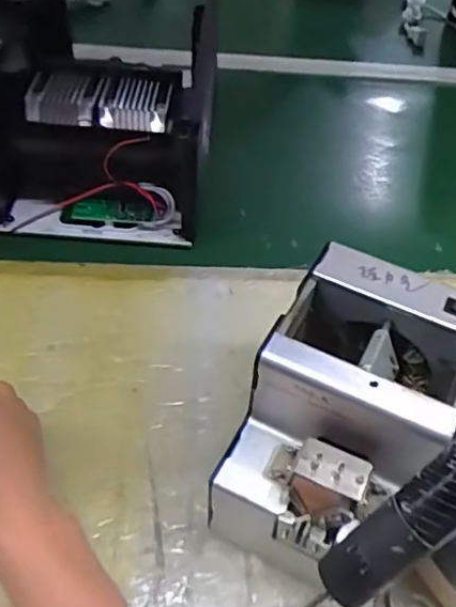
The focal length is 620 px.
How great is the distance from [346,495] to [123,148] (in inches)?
15.63

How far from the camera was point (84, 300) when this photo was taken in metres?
0.570

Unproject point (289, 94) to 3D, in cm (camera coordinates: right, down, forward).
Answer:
(8.6, -29.1, 86.1)

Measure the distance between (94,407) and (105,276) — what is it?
14.4 centimetres

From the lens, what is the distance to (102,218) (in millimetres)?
640

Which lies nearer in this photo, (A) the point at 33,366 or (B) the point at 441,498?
(B) the point at 441,498

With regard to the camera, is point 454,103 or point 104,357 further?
point 454,103

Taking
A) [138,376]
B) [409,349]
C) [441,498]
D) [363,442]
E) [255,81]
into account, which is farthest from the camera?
[255,81]

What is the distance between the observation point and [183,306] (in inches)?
22.43

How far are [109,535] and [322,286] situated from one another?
22.7cm

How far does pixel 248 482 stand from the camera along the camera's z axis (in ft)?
1.296

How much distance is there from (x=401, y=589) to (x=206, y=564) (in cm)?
13.6

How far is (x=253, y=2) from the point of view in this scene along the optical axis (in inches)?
54.68

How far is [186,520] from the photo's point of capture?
44.9cm

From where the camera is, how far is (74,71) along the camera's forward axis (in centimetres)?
63.9

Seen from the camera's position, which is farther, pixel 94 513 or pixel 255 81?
pixel 255 81

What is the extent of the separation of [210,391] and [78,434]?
108mm

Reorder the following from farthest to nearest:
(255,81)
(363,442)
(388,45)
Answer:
(388,45)
(255,81)
(363,442)

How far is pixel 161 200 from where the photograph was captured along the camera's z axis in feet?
2.061

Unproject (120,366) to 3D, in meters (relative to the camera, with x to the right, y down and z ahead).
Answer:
(-0.089, 0.052, 0.526)

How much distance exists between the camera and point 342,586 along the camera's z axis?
1.123 ft

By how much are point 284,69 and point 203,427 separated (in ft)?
2.045

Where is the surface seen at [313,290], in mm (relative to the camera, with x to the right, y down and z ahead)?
(59, -9, 426)
